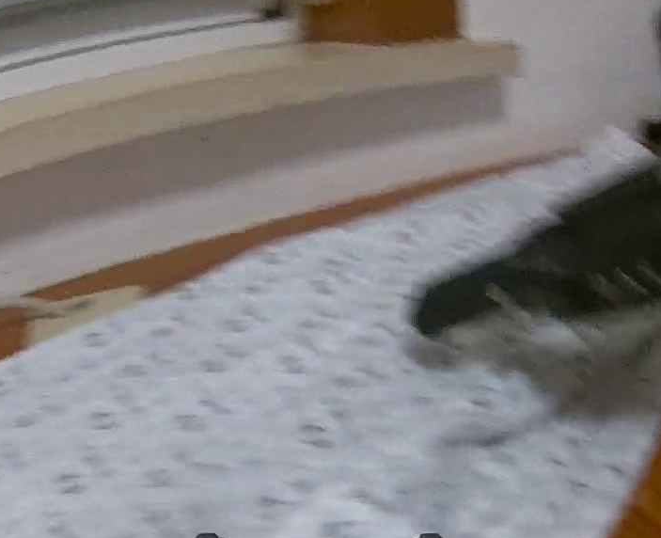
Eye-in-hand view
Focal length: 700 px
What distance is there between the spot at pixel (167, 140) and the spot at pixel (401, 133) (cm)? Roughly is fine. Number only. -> 19
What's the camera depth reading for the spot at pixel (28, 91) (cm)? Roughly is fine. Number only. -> 45
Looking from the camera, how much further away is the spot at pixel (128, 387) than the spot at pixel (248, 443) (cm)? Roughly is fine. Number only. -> 4
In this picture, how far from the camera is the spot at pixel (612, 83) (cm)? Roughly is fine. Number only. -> 66
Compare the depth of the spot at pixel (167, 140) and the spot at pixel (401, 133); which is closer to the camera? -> spot at pixel (167, 140)
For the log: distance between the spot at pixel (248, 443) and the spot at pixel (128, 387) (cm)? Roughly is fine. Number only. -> 7
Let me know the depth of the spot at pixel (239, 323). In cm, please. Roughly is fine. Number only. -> 34
